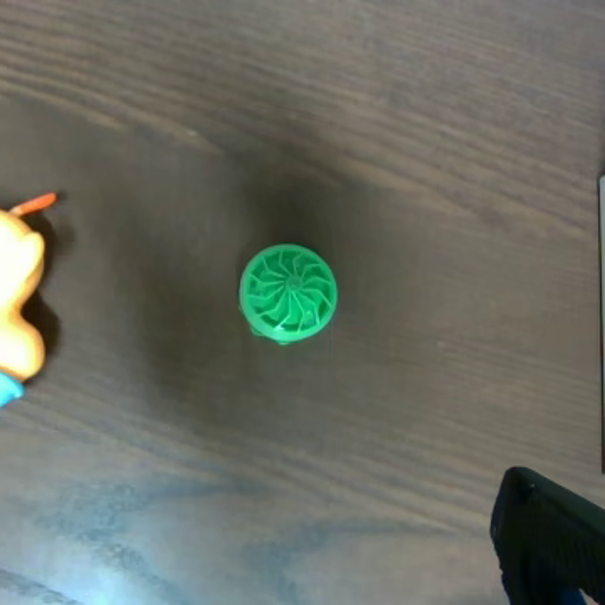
### Let's figure out how wide the green round toy at [286, 279] is. Answer in a sentence.
The estimated width of the green round toy at [286, 279] is 2.0in.

